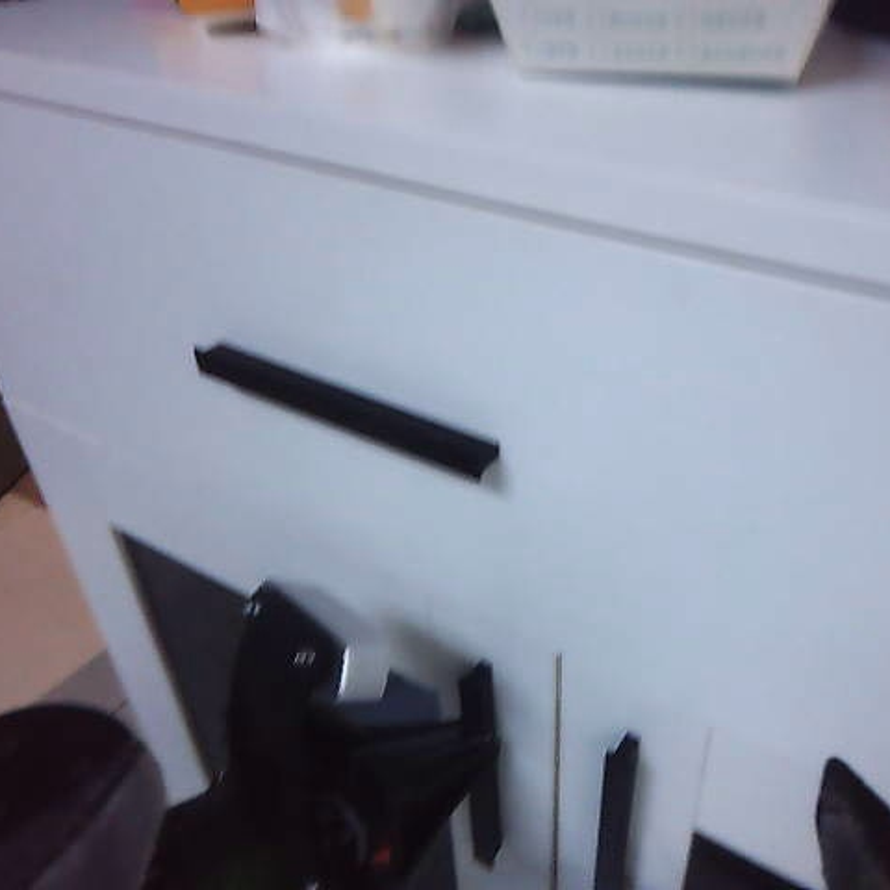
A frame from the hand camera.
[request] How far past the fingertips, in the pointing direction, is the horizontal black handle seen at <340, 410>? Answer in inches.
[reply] 9.0in
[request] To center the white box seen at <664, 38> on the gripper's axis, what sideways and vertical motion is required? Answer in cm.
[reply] 3.9cm right, 4.7cm up
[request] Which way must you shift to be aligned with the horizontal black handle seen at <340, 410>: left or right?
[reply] left
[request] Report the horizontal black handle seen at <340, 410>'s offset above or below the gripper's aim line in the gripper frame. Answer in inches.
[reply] 3.2in down
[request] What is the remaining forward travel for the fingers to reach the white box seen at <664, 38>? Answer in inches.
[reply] 10.4in
